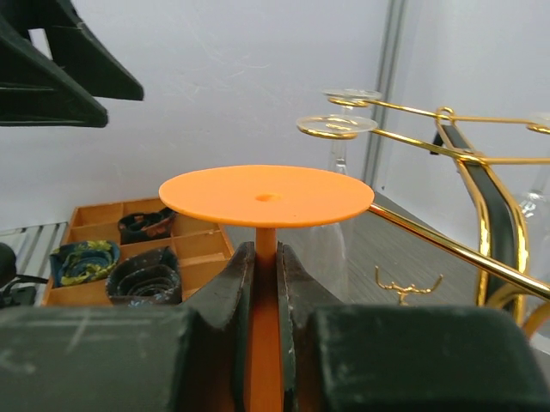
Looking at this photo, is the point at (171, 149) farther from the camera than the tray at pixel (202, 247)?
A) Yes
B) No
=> A) Yes
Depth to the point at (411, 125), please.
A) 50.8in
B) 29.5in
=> B) 29.5in
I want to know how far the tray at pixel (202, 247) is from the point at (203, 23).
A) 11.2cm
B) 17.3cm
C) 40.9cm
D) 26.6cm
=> C) 40.9cm
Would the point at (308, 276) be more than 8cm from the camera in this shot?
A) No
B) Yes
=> B) Yes
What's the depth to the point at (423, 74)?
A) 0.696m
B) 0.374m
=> A) 0.696m
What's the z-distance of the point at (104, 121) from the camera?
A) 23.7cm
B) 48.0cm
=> A) 23.7cm
